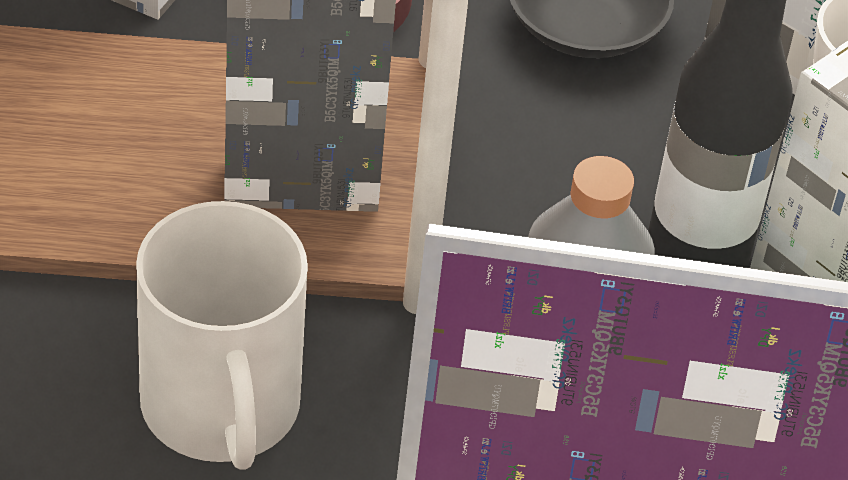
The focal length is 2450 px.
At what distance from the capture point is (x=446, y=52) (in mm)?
1211

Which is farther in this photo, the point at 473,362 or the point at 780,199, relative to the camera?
the point at 780,199

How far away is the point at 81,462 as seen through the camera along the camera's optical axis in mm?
1281

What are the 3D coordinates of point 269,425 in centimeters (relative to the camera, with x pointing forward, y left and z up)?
(128.0, 8.1, -9.7)

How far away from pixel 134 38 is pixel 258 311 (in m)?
0.238

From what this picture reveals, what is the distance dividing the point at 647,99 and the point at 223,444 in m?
0.373

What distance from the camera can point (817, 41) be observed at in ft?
4.598

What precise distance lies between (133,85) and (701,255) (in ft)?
1.151

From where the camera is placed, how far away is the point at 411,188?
4.620ft

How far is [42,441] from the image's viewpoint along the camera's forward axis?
1288 mm

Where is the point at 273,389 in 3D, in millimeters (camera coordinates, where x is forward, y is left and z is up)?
(1259, 77, -77)

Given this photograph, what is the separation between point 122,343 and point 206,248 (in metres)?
0.089

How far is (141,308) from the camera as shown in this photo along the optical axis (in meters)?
1.233

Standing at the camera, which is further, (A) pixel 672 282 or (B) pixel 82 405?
(B) pixel 82 405

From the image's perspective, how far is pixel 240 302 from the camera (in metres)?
1.317

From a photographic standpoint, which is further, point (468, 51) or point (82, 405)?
point (468, 51)

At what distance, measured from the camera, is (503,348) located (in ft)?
3.769
